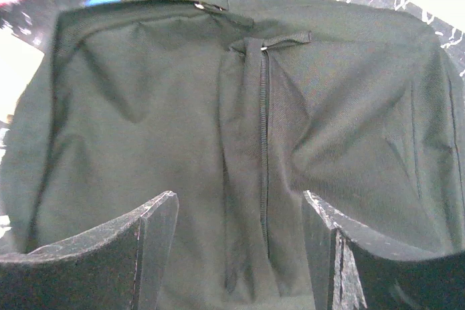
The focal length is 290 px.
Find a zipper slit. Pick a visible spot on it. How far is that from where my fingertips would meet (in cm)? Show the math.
Where the fingertips would meet: pixel (237, 198), depth ~ 14.9 cm
Zipper slit: pixel (265, 84), depth ~ 22.5 cm
Forward = object depth - fingertip depth = 22.5 - 14.9 = 7.6 cm
Right of the fingertips ~ 1.8 cm
Down from the fingertips ~ -7.9 cm
Straight-line distance = sqrt(forward**2 + right**2 + down**2) = sqrt(7.6**2 + 1.8**2 + (-7.9)**2) = 11.1 cm
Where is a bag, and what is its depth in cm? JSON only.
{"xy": [245, 103], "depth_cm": 23.3}
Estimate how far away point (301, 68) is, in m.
0.236
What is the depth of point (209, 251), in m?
0.259
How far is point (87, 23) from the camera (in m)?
0.239
